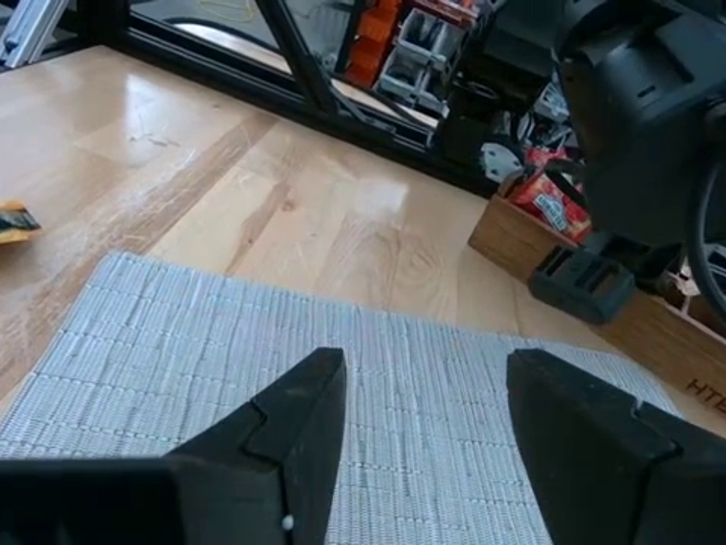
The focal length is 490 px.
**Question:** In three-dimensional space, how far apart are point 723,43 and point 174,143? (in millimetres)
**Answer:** 346 millimetres or so.

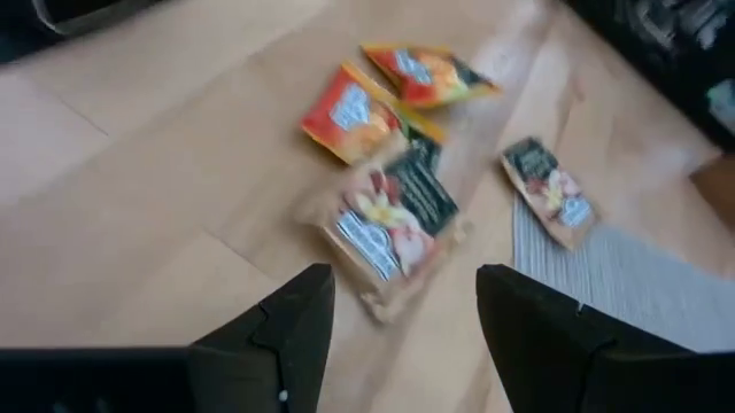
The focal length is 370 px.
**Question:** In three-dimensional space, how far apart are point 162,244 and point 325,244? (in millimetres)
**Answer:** 62 millimetres or so.

